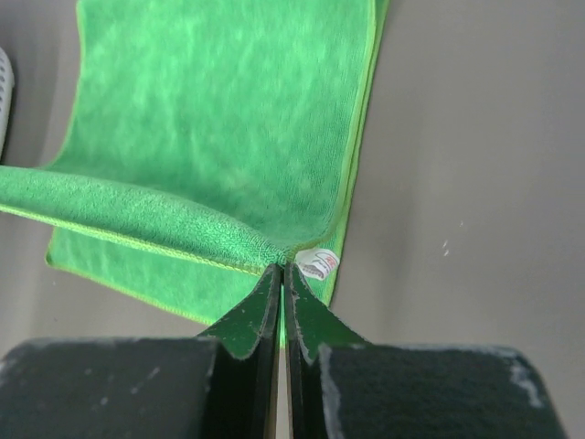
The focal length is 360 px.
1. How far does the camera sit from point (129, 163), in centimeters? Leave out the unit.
32
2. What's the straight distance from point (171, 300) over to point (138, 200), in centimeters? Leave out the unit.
11
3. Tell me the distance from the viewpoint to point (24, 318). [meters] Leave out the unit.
0.38
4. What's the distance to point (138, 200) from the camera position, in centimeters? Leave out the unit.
21
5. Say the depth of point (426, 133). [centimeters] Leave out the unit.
22
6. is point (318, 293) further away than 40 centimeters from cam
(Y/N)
N
